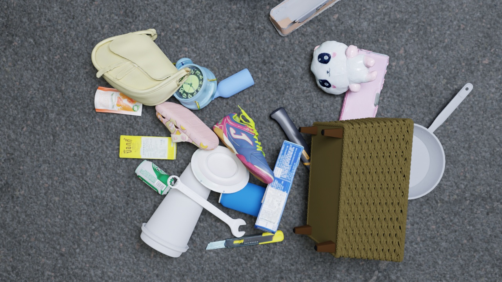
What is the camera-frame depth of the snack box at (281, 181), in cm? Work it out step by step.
Edge pixels: (293, 143), (264, 231)
Real size across the view ≈ 22.9 cm
Size in the image = sqrt((293 - 264)^2 + (231 - 143)^2) = 93 px
Focal length ≈ 360 px
Distance = focal length * real size / size in the image = 360 * 22.9 / 93 = 88.6 cm
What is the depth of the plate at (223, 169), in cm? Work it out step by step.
Edge pixels: (191, 170), (247, 170)
Real size across the view ≈ 14.4 cm
Size in the image = 247 - 191 = 56 px
Distance = focal length * real size / size in the image = 360 * 14.4 / 56 = 92.6 cm
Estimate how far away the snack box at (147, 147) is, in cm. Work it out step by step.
Edge pixels: (119, 146), (176, 148)
Real size across the view ≈ 15.4 cm
Size in the image = sqrt((176 - 119)^2 + (148 - 146)^2) = 57 px
Distance = focal length * real size / size in the image = 360 * 15.4 / 57 = 97.3 cm
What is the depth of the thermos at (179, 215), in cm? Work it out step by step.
Edge pixels: (203, 185), (154, 249)
Real size across the view ≈ 20.7 cm
Size in the image = sqrt((203 - 154)^2 + (249 - 185)^2) = 81 px
Distance = focal length * real size / size in the image = 360 * 20.7 / 81 = 92.0 cm
